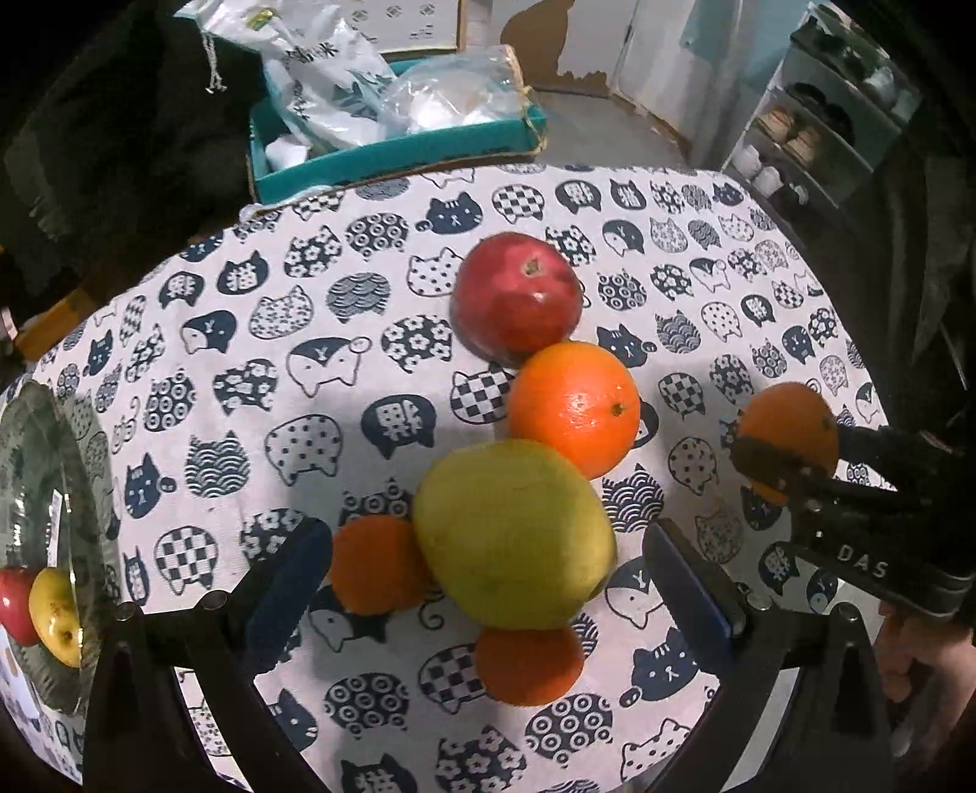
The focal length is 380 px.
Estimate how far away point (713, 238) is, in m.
0.280
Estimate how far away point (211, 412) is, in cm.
16.2
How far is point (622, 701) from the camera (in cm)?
13.2
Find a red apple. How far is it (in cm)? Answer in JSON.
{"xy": [516, 301], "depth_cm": 16.8}
